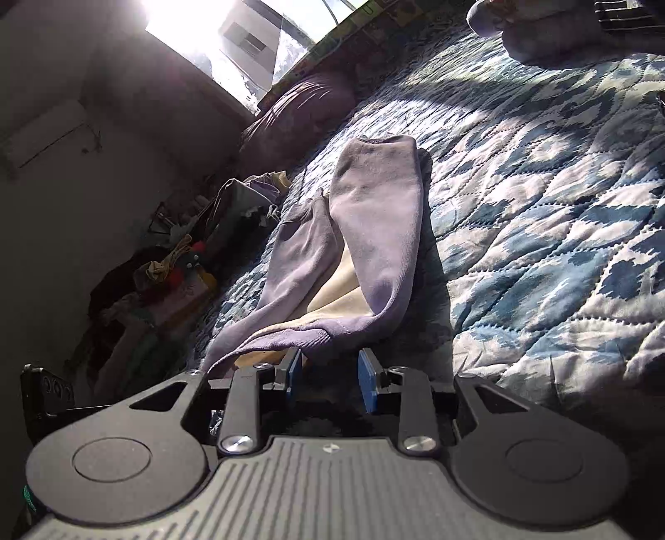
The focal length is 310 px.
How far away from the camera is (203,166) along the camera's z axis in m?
2.20

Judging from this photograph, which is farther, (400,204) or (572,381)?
(400,204)

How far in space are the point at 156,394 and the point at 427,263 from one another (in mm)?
197

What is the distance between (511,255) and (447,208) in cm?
9.1

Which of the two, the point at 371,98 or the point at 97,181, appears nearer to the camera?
the point at 371,98

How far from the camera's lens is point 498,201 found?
198mm

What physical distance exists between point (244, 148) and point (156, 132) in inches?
49.72

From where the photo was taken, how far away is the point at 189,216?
6.345 feet

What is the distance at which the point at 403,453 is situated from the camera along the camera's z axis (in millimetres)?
55

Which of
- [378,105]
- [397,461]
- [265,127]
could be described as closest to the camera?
[397,461]

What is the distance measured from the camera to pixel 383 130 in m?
0.57

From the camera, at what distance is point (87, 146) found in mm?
1688

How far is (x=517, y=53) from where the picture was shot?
295 millimetres

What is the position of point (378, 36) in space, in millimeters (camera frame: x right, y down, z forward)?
(269, -1348, 1301)

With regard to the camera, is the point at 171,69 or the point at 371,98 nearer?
the point at 371,98

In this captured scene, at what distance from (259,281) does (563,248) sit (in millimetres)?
447

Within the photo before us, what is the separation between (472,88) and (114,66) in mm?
2726

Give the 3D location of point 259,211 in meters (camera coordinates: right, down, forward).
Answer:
(-0.183, -0.182, 0.781)

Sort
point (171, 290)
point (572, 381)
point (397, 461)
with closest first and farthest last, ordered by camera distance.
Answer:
point (397, 461), point (572, 381), point (171, 290)

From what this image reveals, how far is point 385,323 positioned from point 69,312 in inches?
81.70

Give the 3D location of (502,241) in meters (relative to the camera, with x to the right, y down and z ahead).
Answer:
(0.112, -0.025, 0.177)

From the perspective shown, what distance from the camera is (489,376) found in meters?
0.14

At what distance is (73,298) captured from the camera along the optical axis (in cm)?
145.4
